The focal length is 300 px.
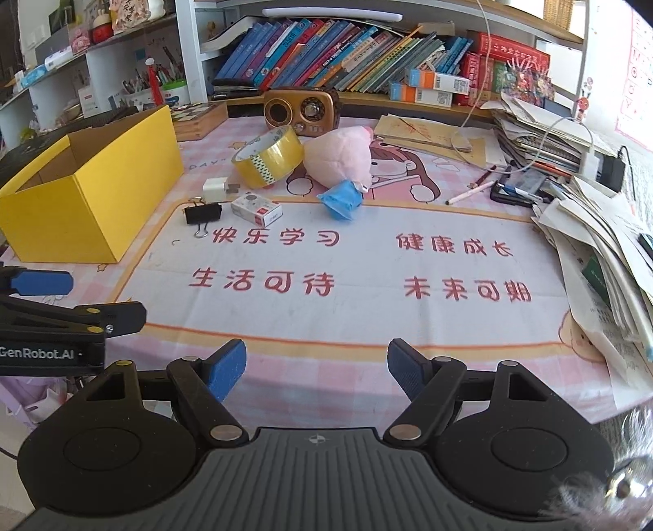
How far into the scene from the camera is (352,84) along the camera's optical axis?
626 mm

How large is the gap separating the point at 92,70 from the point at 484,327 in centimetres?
112.0

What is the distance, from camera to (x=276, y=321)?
0.787 ft

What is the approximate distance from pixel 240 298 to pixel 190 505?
22.7 cm

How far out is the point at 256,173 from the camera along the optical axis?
0.350m

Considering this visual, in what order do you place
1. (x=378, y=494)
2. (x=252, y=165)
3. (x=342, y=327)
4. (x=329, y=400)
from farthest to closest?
1. (x=252, y=165)
2. (x=342, y=327)
3. (x=329, y=400)
4. (x=378, y=494)

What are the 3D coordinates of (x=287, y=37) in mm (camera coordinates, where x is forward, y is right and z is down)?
(556, -65, -546)

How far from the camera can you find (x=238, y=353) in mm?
114

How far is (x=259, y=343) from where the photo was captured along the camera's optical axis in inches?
8.90

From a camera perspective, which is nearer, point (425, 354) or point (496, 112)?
point (425, 354)

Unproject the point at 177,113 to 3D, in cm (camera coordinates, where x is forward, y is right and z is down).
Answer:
(56.8, -31.0, -35.6)

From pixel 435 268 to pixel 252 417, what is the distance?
208 millimetres

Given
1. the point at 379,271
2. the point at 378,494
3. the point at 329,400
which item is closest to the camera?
the point at 378,494

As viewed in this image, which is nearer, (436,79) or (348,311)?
(348,311)

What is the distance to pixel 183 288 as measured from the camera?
266 mm

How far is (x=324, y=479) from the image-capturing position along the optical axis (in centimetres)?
4.4

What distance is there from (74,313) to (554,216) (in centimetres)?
43.9

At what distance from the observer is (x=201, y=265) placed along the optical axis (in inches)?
11.28

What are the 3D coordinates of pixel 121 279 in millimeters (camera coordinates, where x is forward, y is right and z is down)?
(275, -205, 8)

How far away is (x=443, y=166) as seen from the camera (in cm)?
43.1

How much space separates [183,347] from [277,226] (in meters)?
0.164

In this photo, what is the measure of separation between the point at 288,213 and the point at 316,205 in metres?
0.036

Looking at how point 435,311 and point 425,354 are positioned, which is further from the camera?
point 435,311
